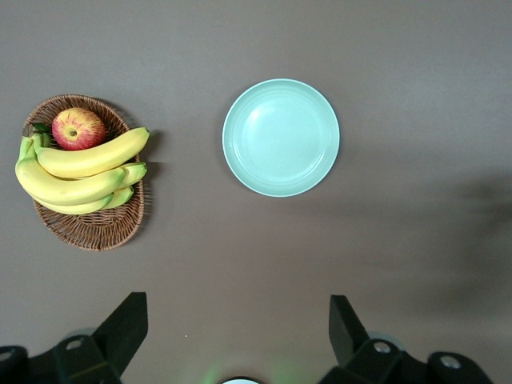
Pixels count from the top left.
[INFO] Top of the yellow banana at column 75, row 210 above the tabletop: 9.4 cm
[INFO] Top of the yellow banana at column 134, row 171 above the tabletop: 6.7 cm
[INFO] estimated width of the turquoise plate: 19.9 cm
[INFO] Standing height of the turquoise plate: 2.0 cm
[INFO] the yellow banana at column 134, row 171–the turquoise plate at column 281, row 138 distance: 25.4 cm
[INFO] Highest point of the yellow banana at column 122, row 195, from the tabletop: 6.1 cm
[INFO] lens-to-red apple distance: 48.5 cm
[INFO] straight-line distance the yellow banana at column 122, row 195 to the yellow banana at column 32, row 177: 13.1 cm
